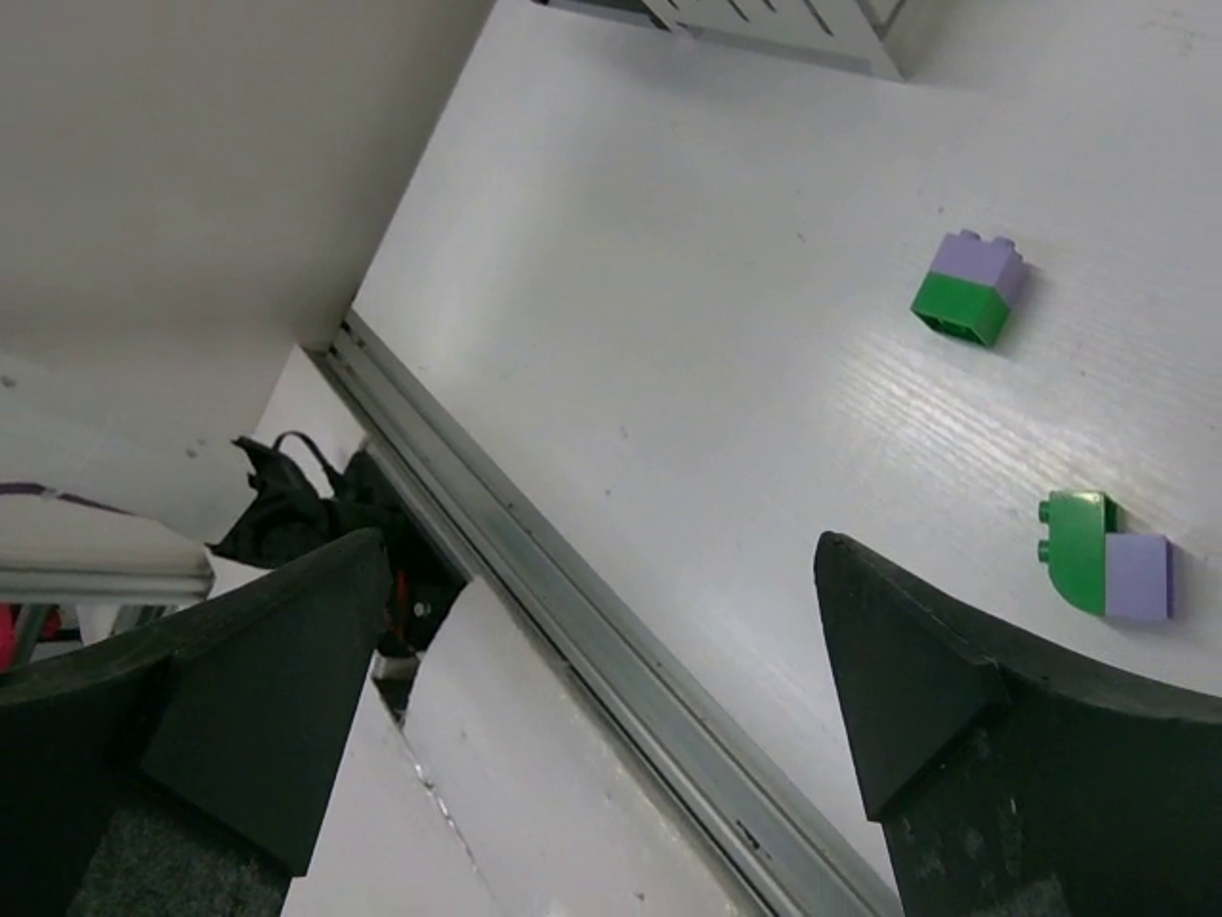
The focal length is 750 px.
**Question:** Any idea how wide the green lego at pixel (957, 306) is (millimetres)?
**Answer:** Maybe 25 mm.

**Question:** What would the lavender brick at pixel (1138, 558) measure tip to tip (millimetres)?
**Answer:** It's 31 mm long.

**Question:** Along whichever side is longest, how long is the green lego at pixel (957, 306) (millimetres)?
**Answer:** My estimate is 42 mm.

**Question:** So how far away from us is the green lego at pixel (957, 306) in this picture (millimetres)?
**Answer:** 331 mm from the camera.

